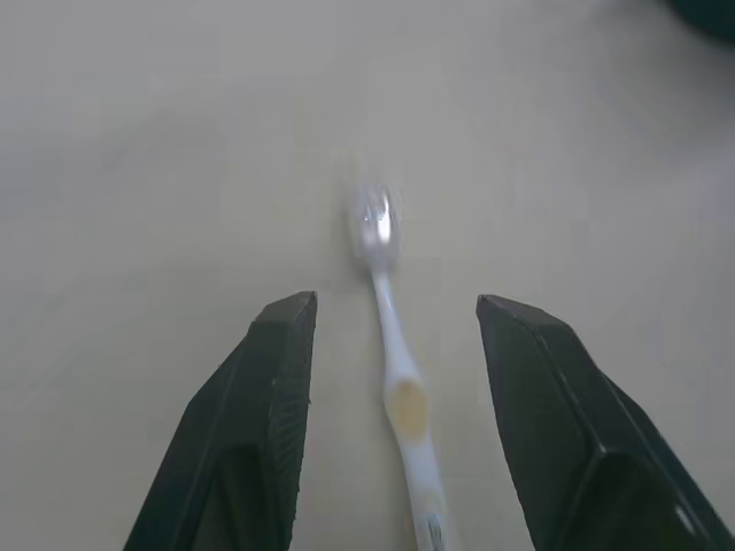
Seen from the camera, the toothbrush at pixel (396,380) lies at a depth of 5 inches.
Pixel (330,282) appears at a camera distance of 6 inches.
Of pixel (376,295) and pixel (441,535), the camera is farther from pixel (376,295).
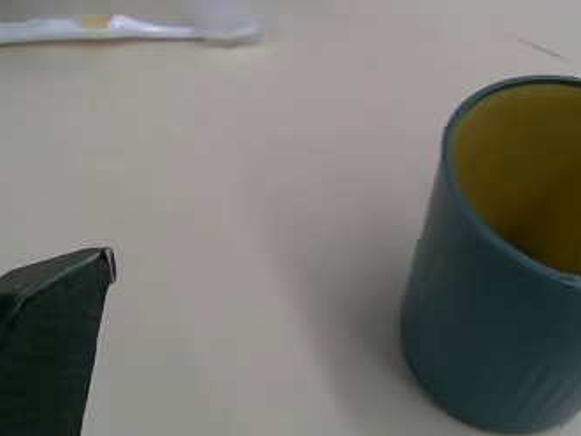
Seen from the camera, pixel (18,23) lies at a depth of 14 inches.
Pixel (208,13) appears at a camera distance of 14 inches.
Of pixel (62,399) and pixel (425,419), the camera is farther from pixel (425,419).
